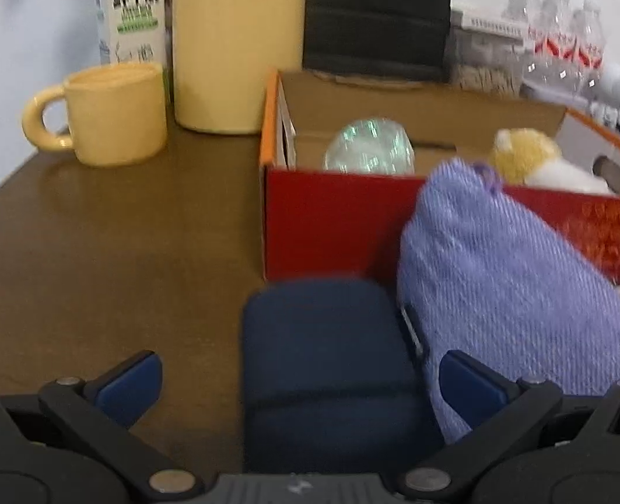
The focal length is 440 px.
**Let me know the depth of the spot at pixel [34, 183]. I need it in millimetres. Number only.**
328

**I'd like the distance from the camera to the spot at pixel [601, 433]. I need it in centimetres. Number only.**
6.6

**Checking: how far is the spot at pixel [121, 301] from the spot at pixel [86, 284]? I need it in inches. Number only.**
1.2

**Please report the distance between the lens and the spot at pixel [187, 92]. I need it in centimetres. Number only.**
41.1

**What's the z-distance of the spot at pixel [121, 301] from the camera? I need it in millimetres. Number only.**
222

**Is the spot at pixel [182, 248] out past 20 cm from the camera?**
Yes

